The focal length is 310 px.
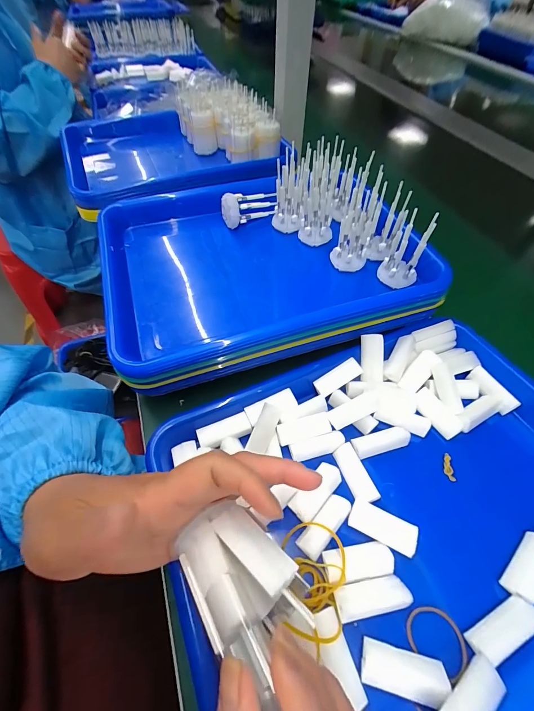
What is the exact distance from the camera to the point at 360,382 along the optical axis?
0.30 m

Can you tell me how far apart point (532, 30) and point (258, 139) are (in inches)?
46.05

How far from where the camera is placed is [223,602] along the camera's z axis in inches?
5.46

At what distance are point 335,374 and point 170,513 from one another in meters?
0.19

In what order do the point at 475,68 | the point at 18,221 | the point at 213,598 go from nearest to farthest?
the point at 213,598
the point at 18,221
the point at 475,68

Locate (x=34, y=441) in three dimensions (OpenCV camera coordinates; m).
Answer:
(-0.154, 0.057, 0.207)

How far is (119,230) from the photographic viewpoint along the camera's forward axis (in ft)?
1.23

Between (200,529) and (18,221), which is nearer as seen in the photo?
(200,529)

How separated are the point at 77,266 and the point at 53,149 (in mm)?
349

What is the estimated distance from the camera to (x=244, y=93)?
0.51 m

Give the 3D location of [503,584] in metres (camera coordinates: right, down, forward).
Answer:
(0.158, 0.153, 0.209)

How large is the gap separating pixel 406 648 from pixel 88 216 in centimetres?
54.0

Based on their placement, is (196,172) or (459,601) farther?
(196,172)

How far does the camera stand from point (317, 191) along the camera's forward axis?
35.0 cm

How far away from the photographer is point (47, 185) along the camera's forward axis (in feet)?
2.38

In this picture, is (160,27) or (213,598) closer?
(213,598)

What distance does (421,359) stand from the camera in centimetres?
30.2

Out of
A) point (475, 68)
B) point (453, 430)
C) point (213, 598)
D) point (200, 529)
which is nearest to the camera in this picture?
point (213, 598)

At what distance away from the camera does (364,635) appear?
19.5 cm

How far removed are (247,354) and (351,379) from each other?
10.1cm

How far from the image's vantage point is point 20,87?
582mm

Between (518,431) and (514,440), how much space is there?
1.2 centimetres

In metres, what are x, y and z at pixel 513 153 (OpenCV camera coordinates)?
(0.616, -0.506, 0.781)
